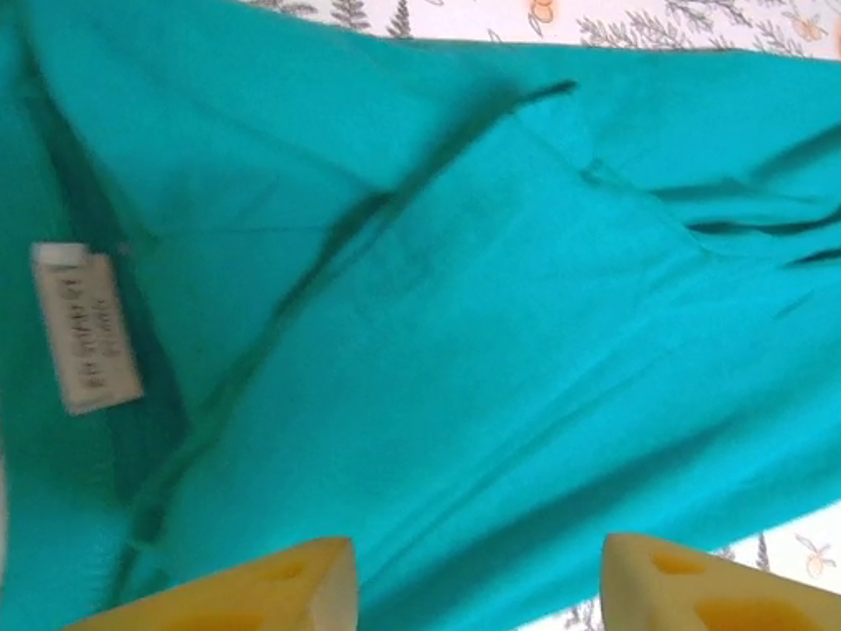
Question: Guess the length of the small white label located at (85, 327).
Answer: The longest visible dimension of the small white label located at (85, 327) is 1.7 in.

